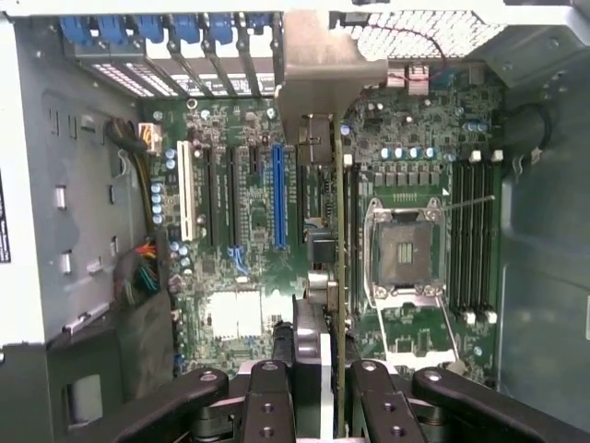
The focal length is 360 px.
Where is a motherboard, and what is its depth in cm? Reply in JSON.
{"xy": [241, 208], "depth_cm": 33.0}
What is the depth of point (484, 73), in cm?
30.0
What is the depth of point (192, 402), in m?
0.088
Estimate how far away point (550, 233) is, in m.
0.275
